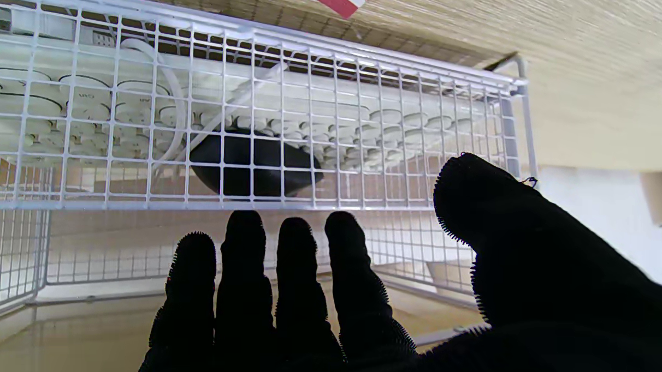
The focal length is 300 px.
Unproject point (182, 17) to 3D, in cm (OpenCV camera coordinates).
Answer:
(-6.1, -7.0, 12.0)

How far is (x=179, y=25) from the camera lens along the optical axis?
12.2 centimetres

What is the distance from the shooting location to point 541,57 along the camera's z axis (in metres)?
0.210

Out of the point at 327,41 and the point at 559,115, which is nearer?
the point at 327,41

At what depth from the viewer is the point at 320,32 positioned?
17.2 cm

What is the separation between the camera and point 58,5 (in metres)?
0.109

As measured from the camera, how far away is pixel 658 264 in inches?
24.19

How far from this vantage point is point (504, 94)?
198 mm

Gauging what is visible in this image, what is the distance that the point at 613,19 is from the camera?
0.172 m

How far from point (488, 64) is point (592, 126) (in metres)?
0.262

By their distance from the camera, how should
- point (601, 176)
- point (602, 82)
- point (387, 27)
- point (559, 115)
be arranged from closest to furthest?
point (387, 27), point (602, 82), point (559, 115), point (601, 176)

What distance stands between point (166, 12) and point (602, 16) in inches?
8.89

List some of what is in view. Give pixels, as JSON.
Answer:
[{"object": "black mouse", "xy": [233, 149]}, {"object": "white keyboard", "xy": [363, 129]}]

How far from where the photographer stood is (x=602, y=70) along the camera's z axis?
0.233 meters

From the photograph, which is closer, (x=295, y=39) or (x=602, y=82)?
(x=295, y=39)

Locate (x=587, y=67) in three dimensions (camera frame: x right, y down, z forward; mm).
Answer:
(193, -89, 228)

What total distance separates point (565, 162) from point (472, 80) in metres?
0.535

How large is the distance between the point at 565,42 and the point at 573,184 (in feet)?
1.763
